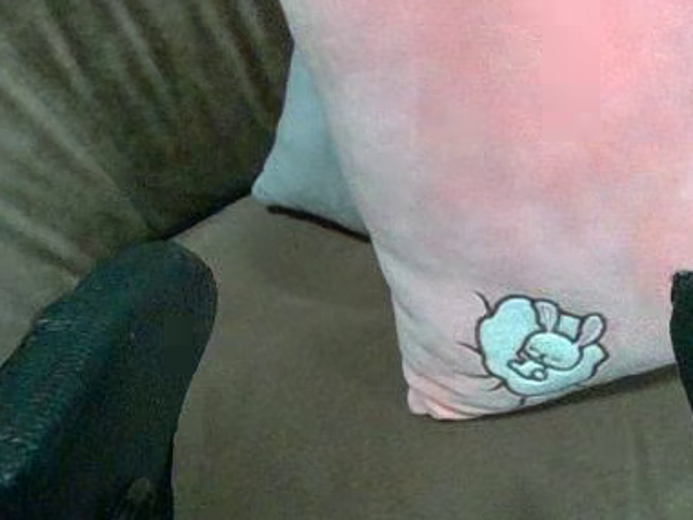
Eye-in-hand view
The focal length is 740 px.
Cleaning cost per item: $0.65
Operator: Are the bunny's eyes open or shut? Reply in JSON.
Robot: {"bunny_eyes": "shut"}
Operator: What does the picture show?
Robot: A pink pillow with a sleeping bunny design leans in front of a light blue-grey one on a brown couch, with dark gripper fingers at the edges.
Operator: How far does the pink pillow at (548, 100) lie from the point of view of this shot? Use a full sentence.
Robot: From the lens, the pink pillow at (548, 100) is about 14.0 in away.
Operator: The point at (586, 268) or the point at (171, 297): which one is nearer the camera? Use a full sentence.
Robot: For the point at (586, 268) versus the point at (171, 297), closer to the camera is the point at (171, 297).
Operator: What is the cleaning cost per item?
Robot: $0.65 per item
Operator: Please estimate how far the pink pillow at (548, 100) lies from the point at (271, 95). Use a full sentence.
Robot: Measured in 3D, the distance from the pink pillow at (548, 100) to the point at (271, 95) is 13.9 in.
